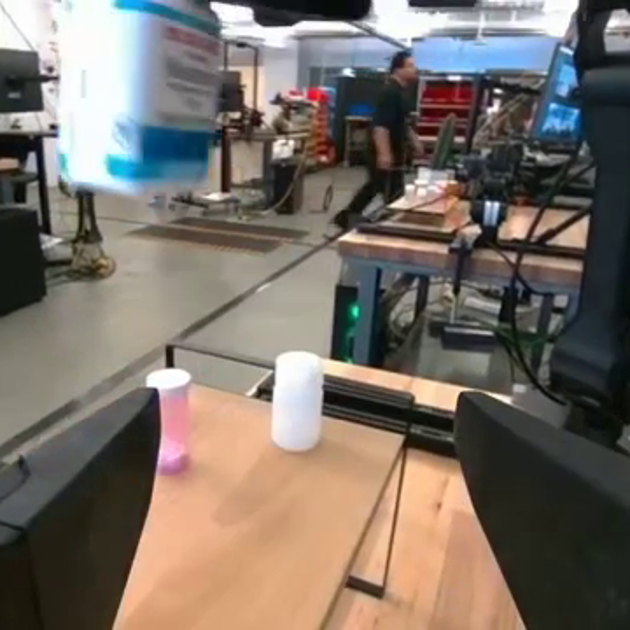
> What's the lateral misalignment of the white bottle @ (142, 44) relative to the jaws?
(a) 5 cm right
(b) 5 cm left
b
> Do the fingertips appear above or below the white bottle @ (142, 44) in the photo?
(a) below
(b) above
a
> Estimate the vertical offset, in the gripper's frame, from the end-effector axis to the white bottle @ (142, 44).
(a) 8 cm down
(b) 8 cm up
b
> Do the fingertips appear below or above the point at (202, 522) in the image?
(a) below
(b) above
b
